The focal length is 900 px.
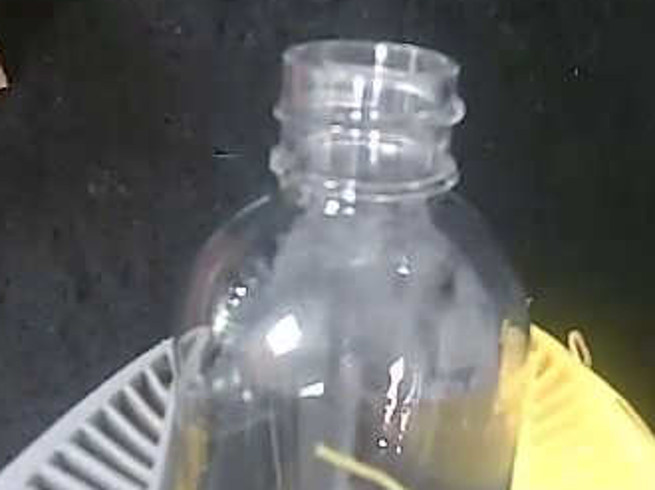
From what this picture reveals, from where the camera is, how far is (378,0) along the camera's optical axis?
0.560 feet

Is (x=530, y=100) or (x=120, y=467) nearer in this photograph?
(x=120, y=467)

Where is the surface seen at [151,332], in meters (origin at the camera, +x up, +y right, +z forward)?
(-0.016, -0.032, 0.167)

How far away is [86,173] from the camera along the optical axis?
6.71 inches

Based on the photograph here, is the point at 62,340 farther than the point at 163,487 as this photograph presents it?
Yes

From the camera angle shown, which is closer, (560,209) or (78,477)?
(78,477)

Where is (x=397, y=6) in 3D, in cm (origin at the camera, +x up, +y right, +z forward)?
(4.5, 1.3, 17.0)

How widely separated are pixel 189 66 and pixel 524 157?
0.065 meters

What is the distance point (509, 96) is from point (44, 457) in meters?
0.107

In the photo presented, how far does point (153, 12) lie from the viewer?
173 millimetres

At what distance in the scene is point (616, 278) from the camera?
164 millimetres

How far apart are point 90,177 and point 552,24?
0.091 meters

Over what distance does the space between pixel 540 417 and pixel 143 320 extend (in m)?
0.083

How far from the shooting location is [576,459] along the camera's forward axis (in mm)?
101

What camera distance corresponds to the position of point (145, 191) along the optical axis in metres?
0.169

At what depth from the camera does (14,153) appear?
17.1cm

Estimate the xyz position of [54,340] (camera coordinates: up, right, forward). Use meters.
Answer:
(-0.017, -0.050, 0.168)

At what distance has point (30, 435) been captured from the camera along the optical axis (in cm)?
16.6

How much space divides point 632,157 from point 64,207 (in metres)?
0.106

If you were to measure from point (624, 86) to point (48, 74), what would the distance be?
0.108 metres

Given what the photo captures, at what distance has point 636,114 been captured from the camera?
166mm
